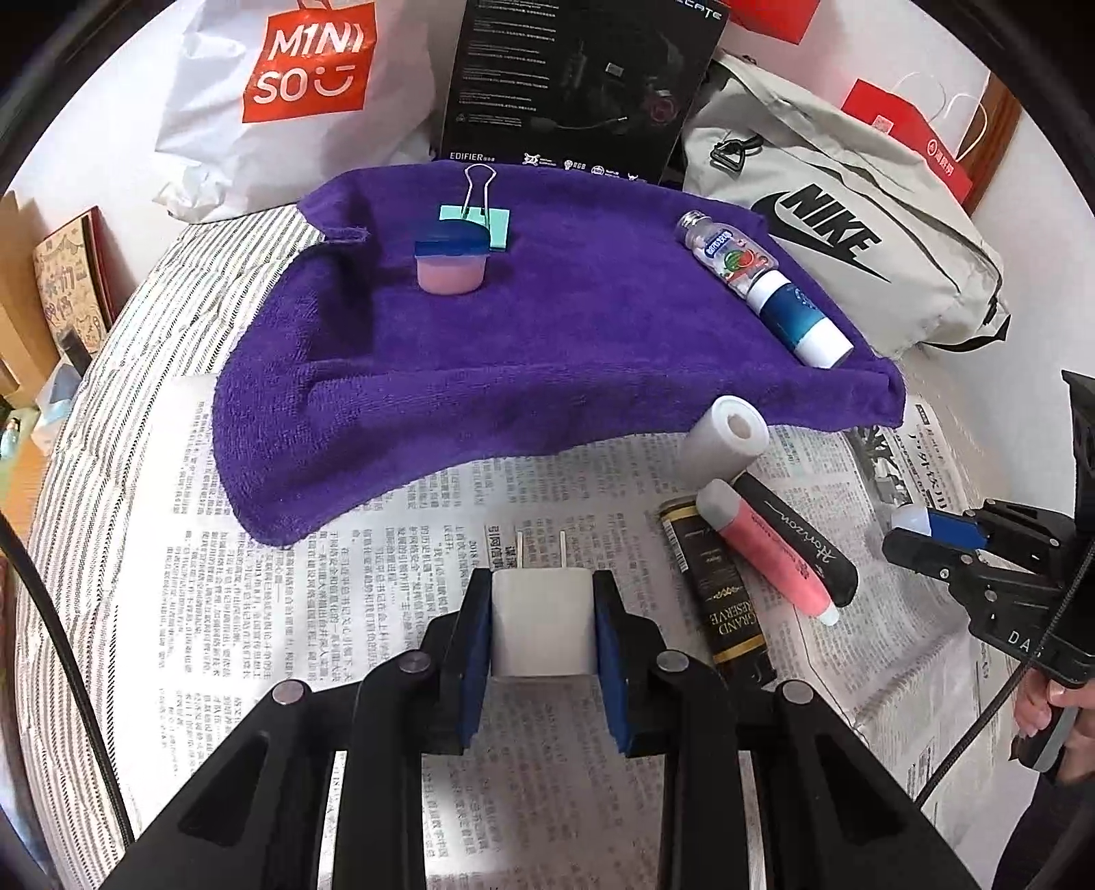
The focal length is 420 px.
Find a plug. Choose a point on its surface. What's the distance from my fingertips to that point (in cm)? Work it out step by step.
Where the fingertips would meet: at (539, 584), depth ~ 13.1 cm
Plug: at (545, 632), depth ~ 9.8 cm
Ahead = object depth - fingertip depth = 9.8 - 13.1 = -3.3 cm
Right of the fingertips ~ 0.1 cm
Down from the fingertips ~ 0.4 cm
Total distance = sqrt(ahead**2 + right**2 + down**2) = sqrt((-3.3)**2 + 0.1**2 + 0.4**2) = 3.3 cm
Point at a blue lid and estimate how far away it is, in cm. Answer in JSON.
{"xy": [446, 236], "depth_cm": 16.7}
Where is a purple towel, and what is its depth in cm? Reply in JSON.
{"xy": [359, 384], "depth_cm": 11.6}
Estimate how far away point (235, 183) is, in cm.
18.9
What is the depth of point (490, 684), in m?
0.12
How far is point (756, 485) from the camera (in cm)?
16.3
